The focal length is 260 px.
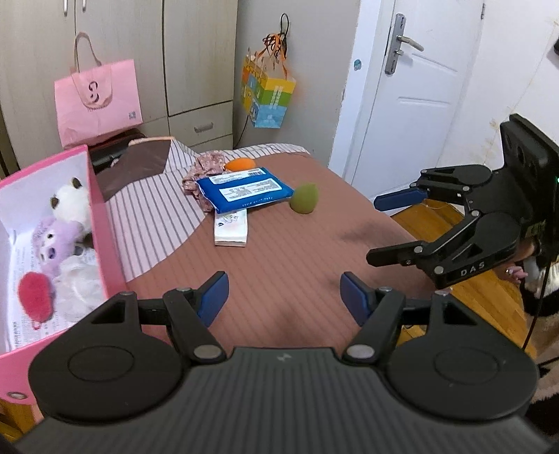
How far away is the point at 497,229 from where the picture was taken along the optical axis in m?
0.155

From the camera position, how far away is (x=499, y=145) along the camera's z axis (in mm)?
1023

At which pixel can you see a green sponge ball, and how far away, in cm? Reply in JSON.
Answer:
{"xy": [304, 198], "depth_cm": 37.7}

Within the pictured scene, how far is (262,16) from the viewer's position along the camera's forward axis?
0.832 metres

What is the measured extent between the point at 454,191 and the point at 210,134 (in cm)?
121.0

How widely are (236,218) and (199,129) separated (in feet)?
3.240

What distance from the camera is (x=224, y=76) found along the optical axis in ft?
3.541

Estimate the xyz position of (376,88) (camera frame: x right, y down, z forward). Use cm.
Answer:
(31.2, -42.4, 74.3)

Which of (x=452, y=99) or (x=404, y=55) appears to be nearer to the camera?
(x=404, y=55)

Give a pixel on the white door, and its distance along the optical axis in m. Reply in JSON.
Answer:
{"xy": [413, 88], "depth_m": 0.831}

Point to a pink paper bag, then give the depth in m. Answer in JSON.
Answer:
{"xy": [98, 105], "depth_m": 0.665}

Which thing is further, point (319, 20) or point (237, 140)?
point (237, 140)

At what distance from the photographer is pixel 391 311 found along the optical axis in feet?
0.271

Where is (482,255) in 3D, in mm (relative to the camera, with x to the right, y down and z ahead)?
(145, 27, 145)

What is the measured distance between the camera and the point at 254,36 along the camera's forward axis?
3.017 feet

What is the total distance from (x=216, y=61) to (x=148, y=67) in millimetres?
323

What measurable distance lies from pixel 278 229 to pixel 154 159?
1.142ft

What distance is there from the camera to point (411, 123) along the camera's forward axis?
96.8 cm

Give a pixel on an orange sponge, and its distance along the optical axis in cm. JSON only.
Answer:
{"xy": [240, 163], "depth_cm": 42.2}

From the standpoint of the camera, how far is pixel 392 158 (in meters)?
1.056

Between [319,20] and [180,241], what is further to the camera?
[319,20]

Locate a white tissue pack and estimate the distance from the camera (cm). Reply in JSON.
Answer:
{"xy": [231, 229], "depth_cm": 33.2}

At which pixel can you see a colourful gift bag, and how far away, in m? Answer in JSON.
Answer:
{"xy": [268, 98], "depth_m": 0.815}
